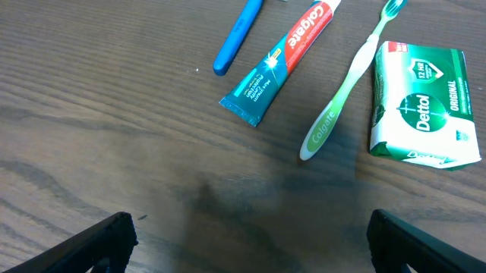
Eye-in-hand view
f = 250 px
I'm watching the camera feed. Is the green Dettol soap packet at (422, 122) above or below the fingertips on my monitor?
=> Above.
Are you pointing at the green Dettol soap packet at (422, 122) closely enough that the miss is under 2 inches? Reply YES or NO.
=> NO.
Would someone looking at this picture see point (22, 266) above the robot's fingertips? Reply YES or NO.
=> NO.
